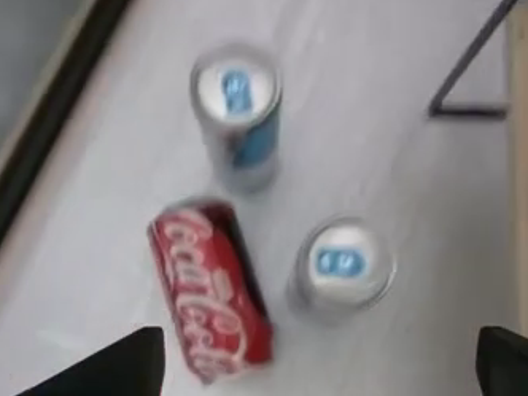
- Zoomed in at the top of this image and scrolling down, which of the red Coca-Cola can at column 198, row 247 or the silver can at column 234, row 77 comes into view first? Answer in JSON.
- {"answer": "the silver can"}
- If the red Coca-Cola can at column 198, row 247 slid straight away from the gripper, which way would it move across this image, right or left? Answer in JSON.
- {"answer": "left"}
